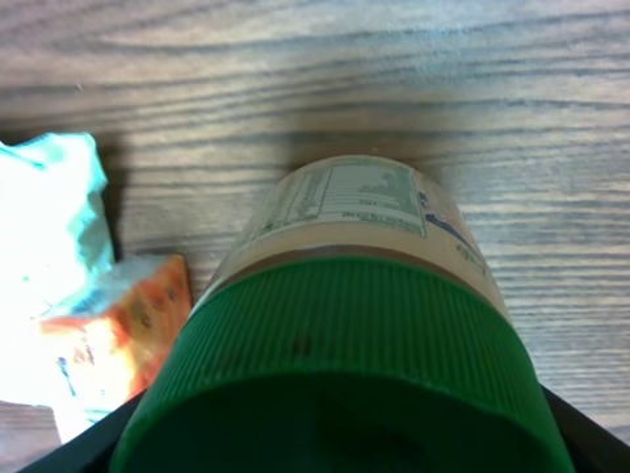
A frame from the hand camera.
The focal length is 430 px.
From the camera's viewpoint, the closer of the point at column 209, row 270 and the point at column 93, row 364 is the point at column 93, row 364.
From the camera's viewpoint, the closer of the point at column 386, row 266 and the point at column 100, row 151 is the point at column 386, row 266.
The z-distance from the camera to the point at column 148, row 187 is 6.5 inches.
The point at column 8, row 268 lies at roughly 5.8 inches from the camera.
